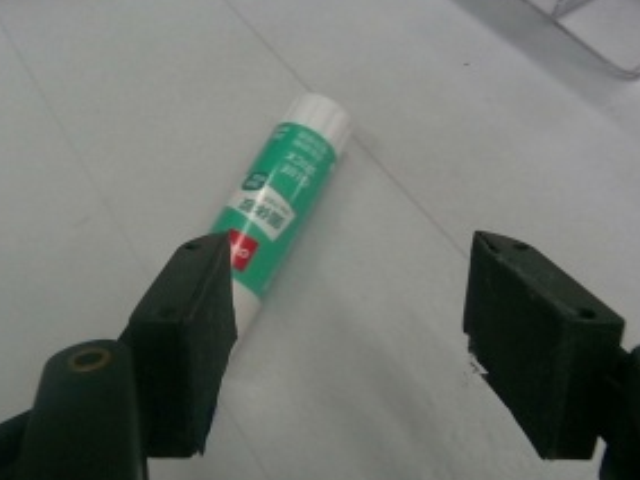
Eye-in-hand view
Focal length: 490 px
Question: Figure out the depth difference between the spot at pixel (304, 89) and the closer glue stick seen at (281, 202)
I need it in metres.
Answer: 0.050 m

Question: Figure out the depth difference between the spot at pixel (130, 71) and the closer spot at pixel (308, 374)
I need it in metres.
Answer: 0.058 m

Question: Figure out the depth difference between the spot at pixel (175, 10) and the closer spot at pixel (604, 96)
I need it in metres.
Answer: 0.031 m

